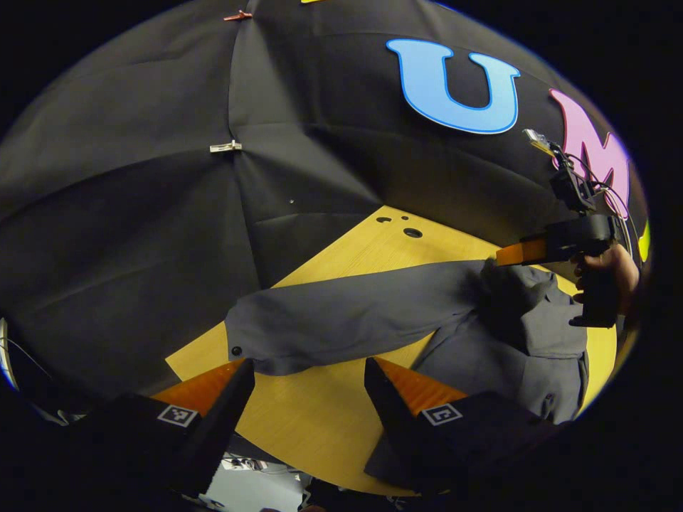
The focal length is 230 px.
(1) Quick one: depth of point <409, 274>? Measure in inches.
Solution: About 17.8 inches.
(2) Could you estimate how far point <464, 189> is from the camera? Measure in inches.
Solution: About 21.2 inches.
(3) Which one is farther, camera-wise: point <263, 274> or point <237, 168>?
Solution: Point <263, 274>.
